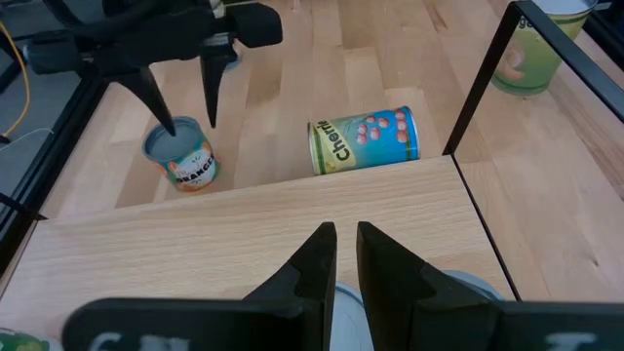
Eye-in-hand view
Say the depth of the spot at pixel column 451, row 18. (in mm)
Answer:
486
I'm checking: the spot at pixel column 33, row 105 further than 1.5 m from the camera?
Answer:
yes
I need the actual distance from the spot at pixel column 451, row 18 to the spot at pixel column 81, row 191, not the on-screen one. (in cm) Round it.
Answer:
57
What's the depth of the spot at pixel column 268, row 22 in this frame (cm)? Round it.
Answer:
26
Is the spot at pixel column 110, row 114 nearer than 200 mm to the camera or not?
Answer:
no
